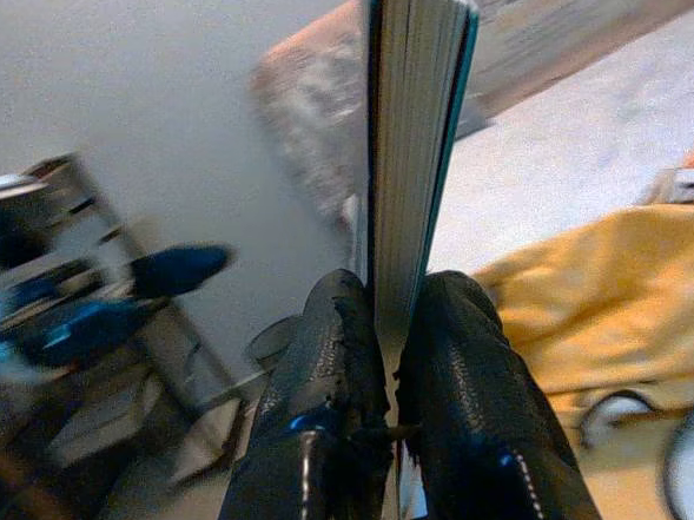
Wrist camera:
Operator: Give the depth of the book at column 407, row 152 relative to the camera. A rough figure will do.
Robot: That's 7 cm.
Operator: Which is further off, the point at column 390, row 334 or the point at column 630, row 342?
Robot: Farther: the point at column 630, row 342
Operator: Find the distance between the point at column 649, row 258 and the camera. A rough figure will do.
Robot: About 30 cm.
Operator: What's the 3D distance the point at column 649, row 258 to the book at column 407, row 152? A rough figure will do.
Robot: Around 30 cm.
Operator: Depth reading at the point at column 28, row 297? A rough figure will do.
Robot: I'd estimate 25 cm.
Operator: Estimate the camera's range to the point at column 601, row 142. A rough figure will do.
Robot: Looks like 79 cm.
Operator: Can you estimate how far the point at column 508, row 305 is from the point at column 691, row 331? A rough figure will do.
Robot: The distance is about 11 cm.
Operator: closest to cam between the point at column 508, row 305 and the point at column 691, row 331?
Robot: Should be the point at column 691, row 331.
